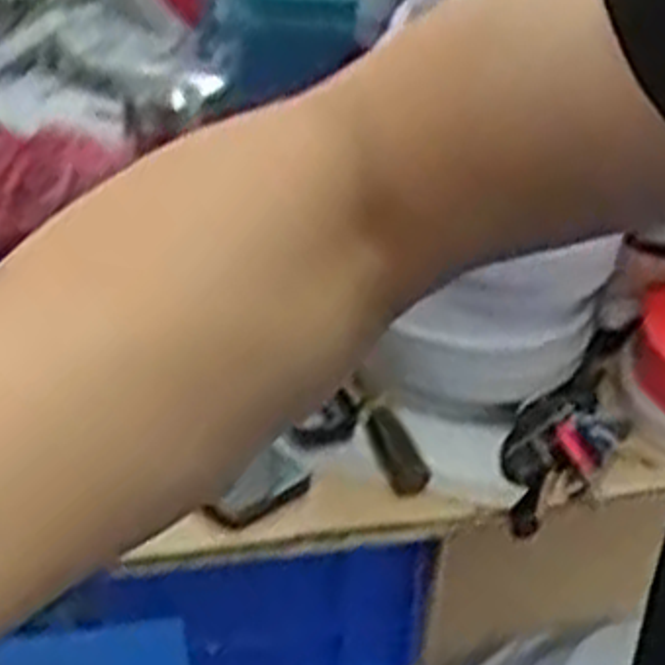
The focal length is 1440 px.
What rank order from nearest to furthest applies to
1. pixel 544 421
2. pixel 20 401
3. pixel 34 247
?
1. pixel 20 401
2. pixel 34 247
3. pixel 544 421

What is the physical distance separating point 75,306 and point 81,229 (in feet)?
0.10

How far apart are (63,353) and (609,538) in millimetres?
926

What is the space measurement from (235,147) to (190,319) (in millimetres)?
60

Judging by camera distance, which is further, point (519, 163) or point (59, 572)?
point (519, 163)

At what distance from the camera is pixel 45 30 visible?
1.45 m

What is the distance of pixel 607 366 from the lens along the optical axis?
111.1cm

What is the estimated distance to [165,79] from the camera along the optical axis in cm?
110.0

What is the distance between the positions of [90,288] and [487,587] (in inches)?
33.08

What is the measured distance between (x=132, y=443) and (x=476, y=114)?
13.5 cm

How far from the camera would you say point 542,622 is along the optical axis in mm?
1189

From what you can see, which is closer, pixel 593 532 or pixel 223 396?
pixel 223 396

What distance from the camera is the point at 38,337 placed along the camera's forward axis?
0.36m

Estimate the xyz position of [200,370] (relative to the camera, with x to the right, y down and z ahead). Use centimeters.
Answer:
(-3.5, 1.0, 37.9)

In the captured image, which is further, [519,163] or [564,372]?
[564,372]

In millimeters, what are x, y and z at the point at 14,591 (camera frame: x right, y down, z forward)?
(-77, 63, 344)

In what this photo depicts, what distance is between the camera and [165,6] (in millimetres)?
1351

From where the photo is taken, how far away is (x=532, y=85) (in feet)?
1.34

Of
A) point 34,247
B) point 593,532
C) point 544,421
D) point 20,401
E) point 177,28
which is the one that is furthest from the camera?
point 177,28

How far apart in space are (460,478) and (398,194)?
2.190ft

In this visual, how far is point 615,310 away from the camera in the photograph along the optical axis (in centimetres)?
110.5

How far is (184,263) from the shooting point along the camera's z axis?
39.1cm

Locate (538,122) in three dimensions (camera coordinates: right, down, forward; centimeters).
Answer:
(5.8, -5.9, 41.0)
